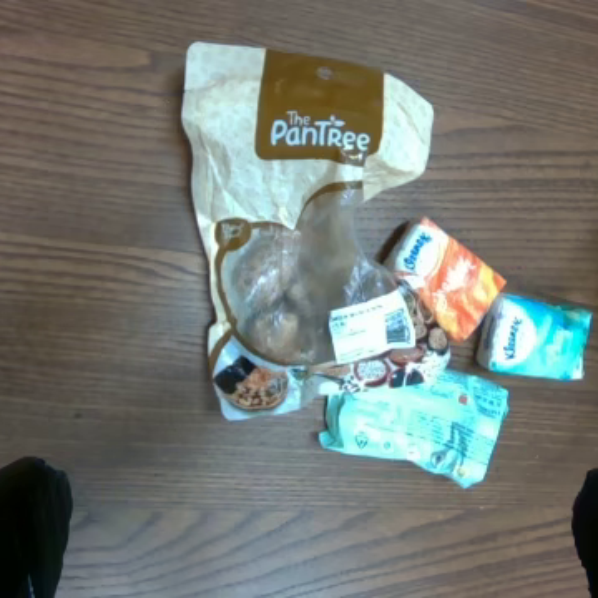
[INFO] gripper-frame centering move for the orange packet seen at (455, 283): 0.09 m right; 0.07 m down.
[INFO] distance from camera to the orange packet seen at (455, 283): 0.35 m.
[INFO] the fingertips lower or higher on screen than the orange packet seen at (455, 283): Lower.
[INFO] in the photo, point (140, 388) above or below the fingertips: Above.
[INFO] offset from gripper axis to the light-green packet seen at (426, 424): 0.07 m right; 0.15 m down.
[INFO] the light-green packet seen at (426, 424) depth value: 0.35 m.
